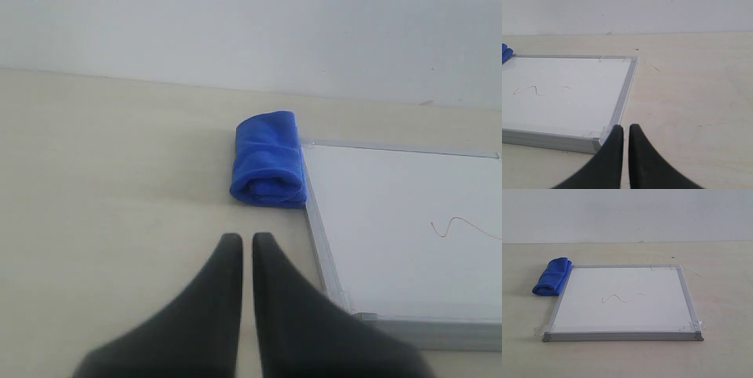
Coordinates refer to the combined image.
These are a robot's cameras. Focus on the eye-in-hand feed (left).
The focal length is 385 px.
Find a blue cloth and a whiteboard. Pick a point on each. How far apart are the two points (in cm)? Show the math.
Blue cloth: at (268, 160), depth ≈ 41.5 cm
Whiteboard: at (391, 220), depth ≈ 42.9 cm
Difference across the image ≈ 15.2 cm
Depth difference = 42.9 − 41.5 = 1.4 cm
Distance = √(difference across the image² + depth difference²) = √(15.2² + 1.4²) = 15.3 cm
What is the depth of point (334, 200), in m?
0.447
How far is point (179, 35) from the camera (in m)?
0.616
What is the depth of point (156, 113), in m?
0.570
